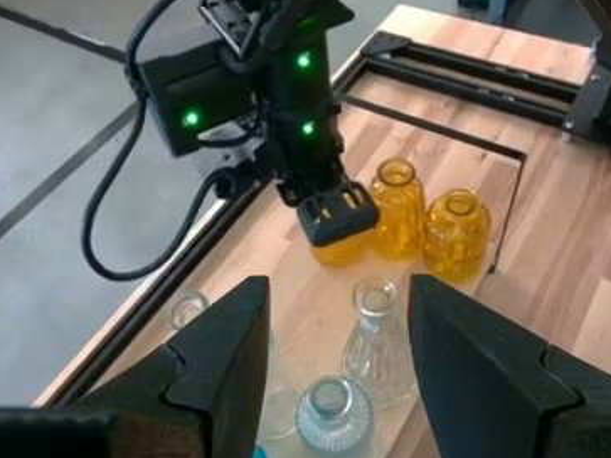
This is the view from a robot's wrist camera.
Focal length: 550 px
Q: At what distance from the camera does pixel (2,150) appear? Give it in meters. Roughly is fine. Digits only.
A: 2.18
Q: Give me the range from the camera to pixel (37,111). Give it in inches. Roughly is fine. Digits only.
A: 91
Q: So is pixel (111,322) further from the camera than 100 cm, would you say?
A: no
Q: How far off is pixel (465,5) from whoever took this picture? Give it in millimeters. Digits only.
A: 2284
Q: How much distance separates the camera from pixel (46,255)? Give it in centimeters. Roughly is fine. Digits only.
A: 182
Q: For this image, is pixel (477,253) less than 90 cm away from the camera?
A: yes
